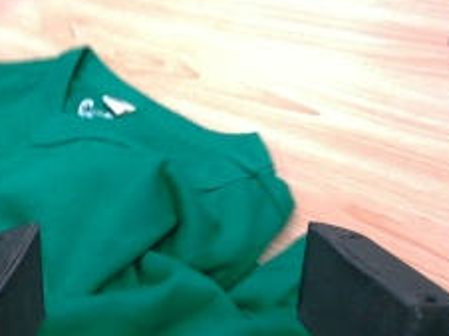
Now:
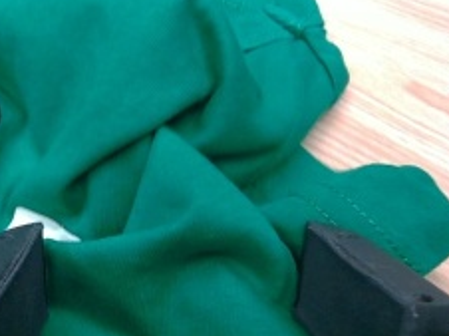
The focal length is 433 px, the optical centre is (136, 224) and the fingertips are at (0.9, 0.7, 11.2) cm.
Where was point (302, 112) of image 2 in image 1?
[253, 237]
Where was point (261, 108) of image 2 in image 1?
[219, 235]
